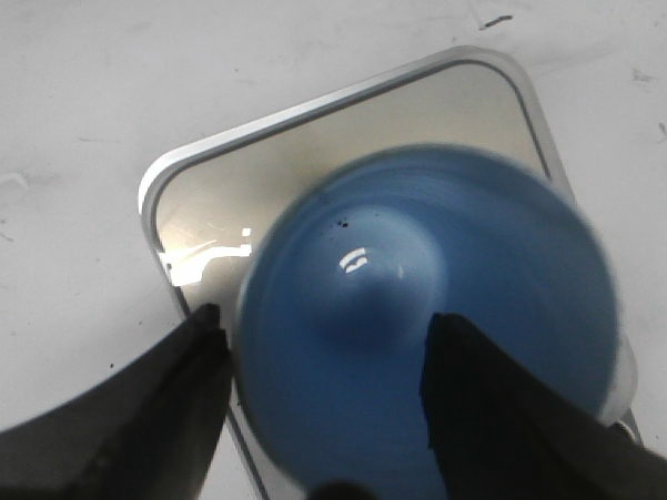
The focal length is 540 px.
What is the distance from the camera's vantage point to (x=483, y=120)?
188 millimetres

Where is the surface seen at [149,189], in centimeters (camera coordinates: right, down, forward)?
(-6.1, -2.0, 17.9)

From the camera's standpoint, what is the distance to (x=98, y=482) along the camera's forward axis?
0.205 ft

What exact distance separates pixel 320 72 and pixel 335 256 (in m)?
0.082

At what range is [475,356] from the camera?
0.097m

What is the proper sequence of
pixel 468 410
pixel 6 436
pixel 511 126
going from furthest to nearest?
pixel 511 126 > pixel 468 410 > pixel 6 436

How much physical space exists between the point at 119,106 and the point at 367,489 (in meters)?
0.168

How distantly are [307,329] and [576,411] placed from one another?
0.325 feet

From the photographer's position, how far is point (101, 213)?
0.700 feet

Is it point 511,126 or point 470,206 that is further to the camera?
point 511,126

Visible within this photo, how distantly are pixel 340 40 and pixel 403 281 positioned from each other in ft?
0.338

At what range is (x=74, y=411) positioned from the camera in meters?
0.076

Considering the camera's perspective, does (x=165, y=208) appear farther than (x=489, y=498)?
Yes

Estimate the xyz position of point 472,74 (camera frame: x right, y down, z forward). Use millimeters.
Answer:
(48, -61, 186)

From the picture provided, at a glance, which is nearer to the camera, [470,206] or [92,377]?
[470,206]

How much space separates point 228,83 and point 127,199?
0.060m

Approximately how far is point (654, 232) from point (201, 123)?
0.198 m

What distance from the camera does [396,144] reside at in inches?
7.26

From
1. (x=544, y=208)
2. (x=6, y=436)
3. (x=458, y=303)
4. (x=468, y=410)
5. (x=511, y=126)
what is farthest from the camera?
(x=511, y=126)

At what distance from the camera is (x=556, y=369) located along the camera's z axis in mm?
121

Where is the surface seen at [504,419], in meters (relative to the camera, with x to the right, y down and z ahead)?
(0.026, 0.025, 0.083)

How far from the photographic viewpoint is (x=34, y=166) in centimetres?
21.0

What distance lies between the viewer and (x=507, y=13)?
0.738ft
